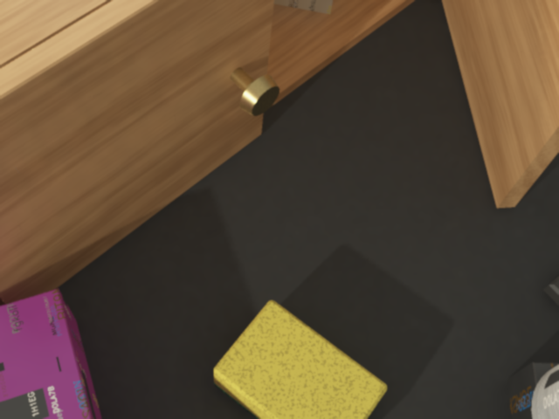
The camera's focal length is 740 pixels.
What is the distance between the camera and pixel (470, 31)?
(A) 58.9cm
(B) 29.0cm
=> A
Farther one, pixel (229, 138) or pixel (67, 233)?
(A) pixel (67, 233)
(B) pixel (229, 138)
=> B
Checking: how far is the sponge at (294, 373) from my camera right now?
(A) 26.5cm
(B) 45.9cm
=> B
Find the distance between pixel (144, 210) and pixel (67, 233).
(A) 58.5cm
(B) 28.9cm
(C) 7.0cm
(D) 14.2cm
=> C
